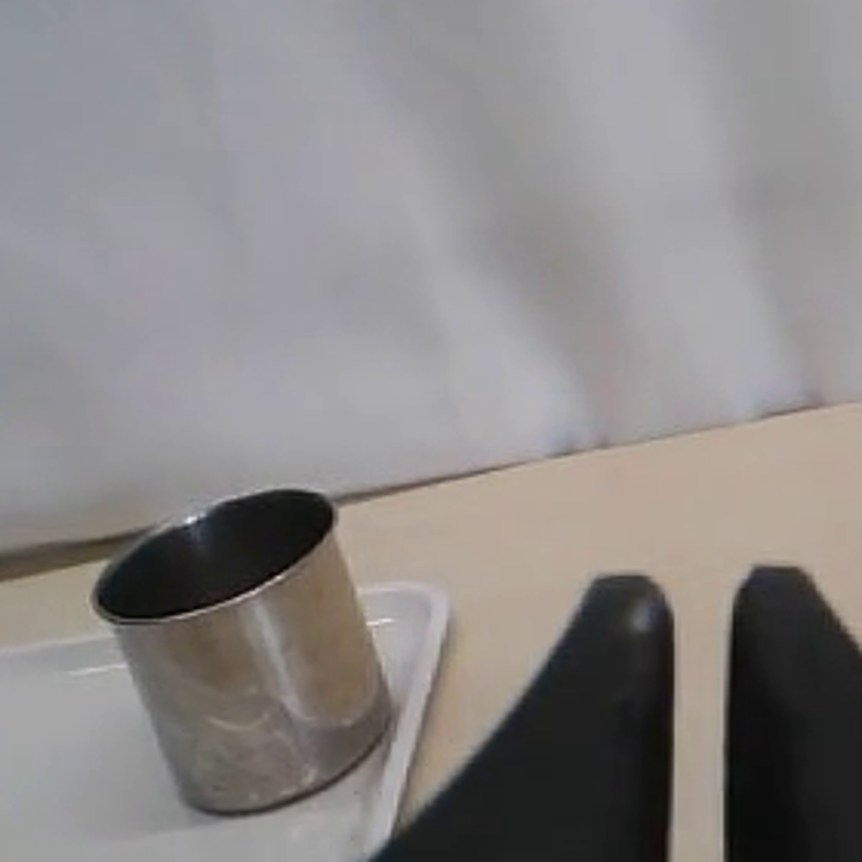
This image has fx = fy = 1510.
Operator: What width must the gripper clear to close on the shiny round steel mug? Round it. Say it as you would aloud.
Robot: Eight centimetres.
Operator: What is the length of the shiny round steel mug at its widest or tallest, whichever is longer? Round it. Say it as you would aloud.
Robot: Eleven centimetres.
Operator: I'd like the distance from the camera to the shiny round steel mug. Round it. Say it as you would aloud.
Robot: Forty-nine centimetres.
